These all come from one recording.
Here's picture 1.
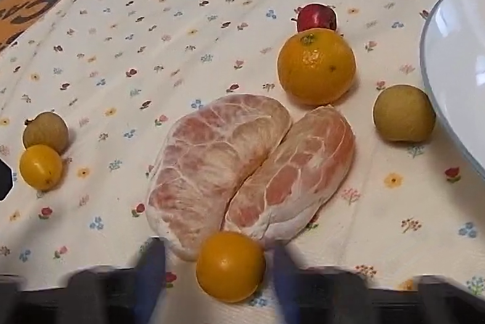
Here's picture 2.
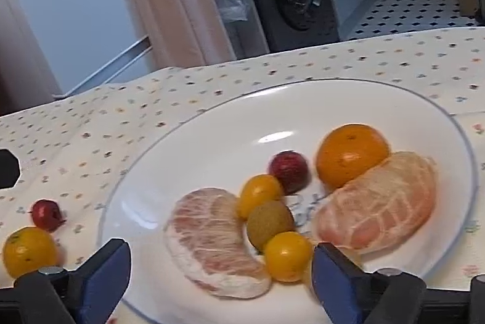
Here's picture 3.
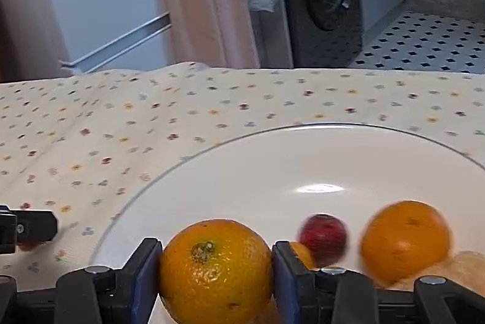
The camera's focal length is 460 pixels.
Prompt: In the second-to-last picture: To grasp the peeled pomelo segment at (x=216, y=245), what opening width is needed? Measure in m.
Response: 0.041

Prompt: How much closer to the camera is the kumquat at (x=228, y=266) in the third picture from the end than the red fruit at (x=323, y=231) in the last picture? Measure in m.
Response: 0.061

